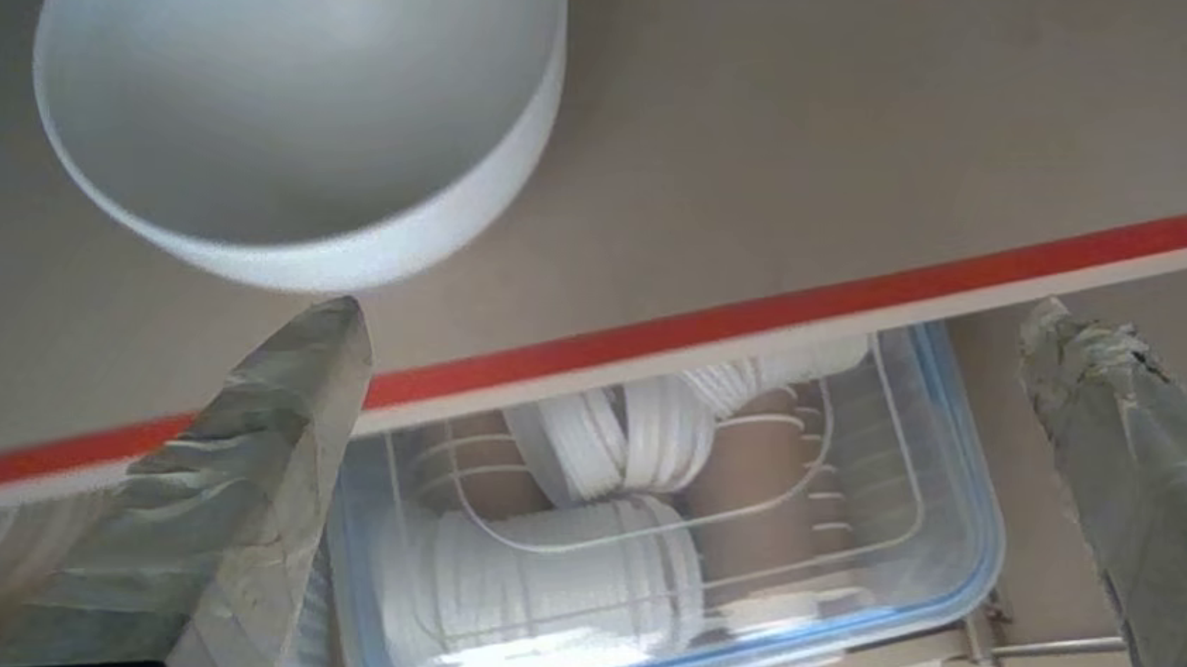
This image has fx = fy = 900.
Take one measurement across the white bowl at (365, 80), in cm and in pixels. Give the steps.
True size ≈ 11.1 cm
Edge pixels: (34, 80), (561, 80)
Size in the image = 561 - 34 = 527 px
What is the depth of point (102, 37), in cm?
19.8
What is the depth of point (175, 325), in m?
0.24
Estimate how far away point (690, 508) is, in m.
0.44
